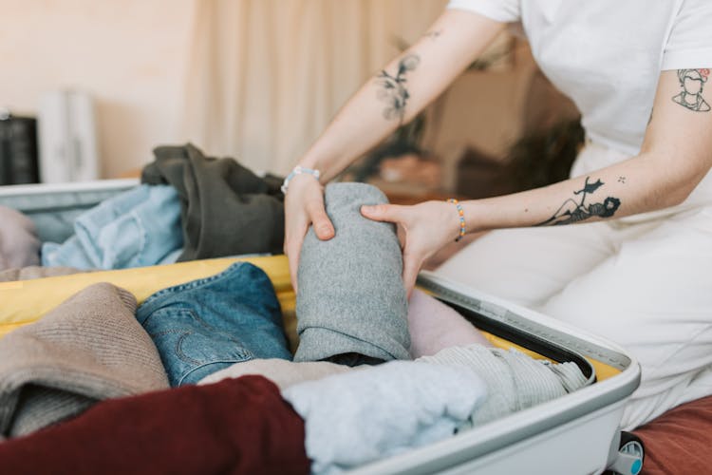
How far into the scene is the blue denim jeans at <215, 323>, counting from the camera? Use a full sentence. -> In this image, the depth of the blue denim jeans at <215, 323> is roughly 48.8 in.
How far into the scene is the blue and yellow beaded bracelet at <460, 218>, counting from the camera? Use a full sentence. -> In this image, the depth of the blue and yellow beaded bracelet at <460, 218> is roughly 53.1 in.
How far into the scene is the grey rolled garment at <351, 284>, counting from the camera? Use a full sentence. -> In this image, the depth of the grey rolled garment at <351, 284> is roughly 46.9 in.
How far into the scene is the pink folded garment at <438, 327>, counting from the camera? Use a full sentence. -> In this image, the depth of the pink folded garment at <438, 327> is roughly 50.5 in.
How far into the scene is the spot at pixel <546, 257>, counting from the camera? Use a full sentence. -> In this image, the depth of the spot at pixel <546, 257> is roughly 65.5 in.
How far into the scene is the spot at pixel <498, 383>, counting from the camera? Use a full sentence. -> In this image, the depth of the spot at pixel <498, 383> is roughly 41.7 in.
